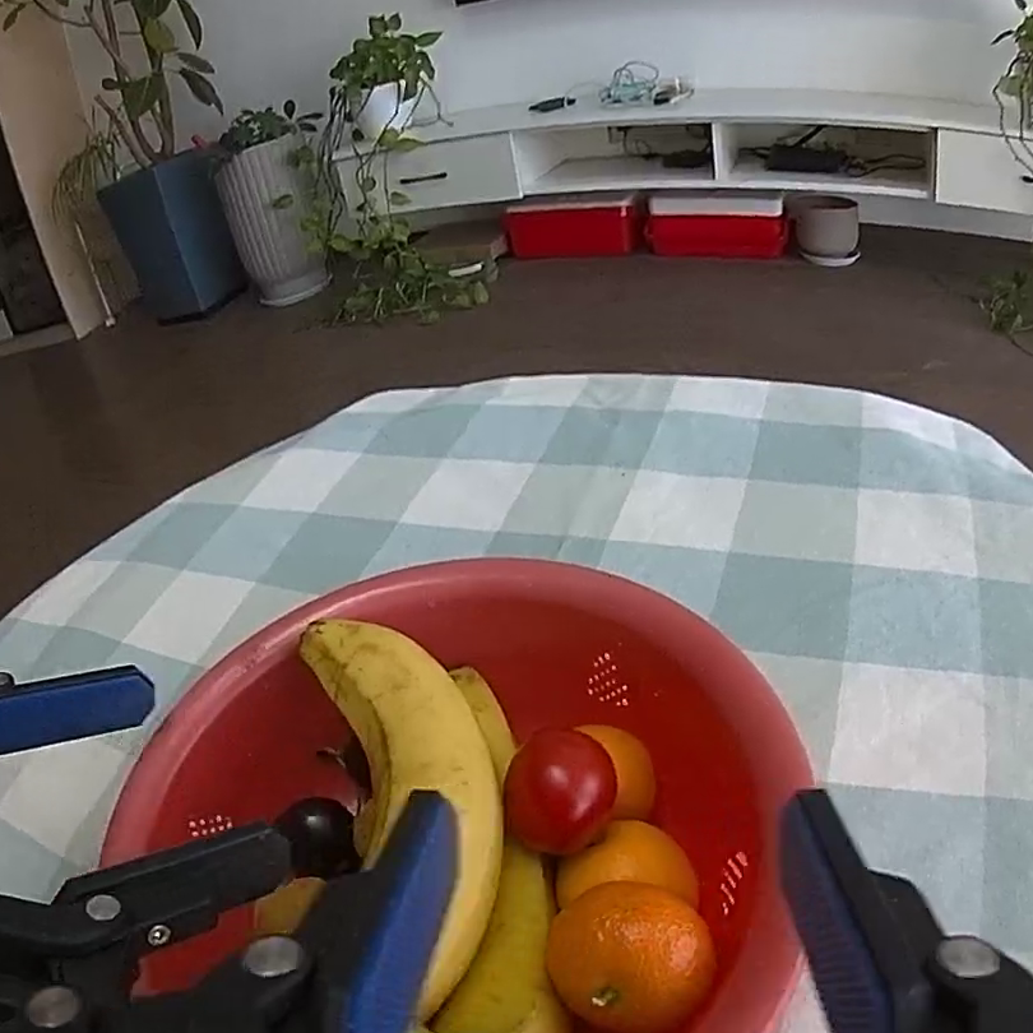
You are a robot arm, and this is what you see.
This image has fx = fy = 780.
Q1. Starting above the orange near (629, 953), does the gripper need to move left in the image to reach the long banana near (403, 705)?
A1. Yes

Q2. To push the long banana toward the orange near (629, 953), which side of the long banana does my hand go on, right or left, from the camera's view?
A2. Left

